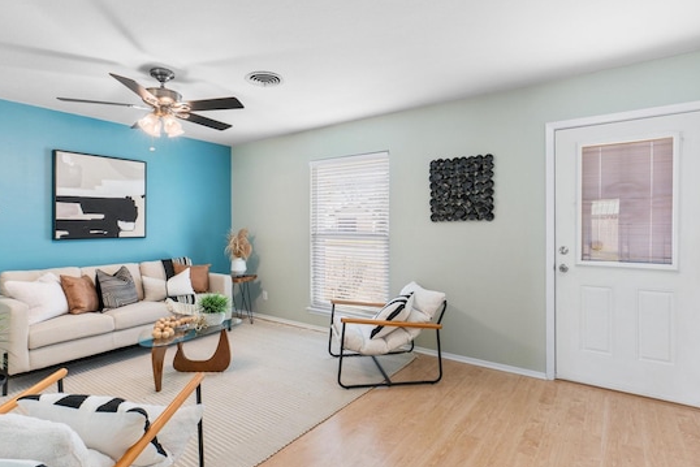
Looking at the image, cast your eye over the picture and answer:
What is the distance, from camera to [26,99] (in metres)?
3.58

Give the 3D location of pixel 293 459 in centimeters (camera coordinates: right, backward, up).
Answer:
(-33, -218, -129)

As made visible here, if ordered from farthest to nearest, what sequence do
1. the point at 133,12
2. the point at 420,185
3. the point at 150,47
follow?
the point at 420,185 > the point at 150,47 > the point at 133,12

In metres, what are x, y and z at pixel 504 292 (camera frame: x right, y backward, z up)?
(1.40, -3.52, -0.53)

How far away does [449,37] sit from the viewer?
2.53 meters

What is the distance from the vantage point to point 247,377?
330 cm

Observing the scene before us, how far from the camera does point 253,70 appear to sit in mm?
3014

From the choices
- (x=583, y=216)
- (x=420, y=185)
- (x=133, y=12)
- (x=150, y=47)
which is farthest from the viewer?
(x=420, y=185)

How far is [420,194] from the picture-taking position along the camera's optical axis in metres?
4.01

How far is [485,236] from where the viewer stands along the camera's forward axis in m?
3.62

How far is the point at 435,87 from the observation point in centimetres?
343

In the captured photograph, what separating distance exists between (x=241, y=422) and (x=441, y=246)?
2.40 meters

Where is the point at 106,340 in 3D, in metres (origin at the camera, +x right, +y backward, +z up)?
(-2.29, -3.53, -1.00)

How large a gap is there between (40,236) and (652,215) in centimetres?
552

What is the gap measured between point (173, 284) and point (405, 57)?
344 cm

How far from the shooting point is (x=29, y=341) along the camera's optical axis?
3.06 m

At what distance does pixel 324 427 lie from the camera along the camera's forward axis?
254 cm

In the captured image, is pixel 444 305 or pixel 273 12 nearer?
pixel 273 12

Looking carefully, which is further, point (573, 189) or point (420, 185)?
point (420, 185)

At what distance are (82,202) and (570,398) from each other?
5.03 meters

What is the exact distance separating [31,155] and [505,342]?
495cm

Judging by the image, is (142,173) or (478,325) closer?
(478,325)

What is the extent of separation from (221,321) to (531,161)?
3070 mm
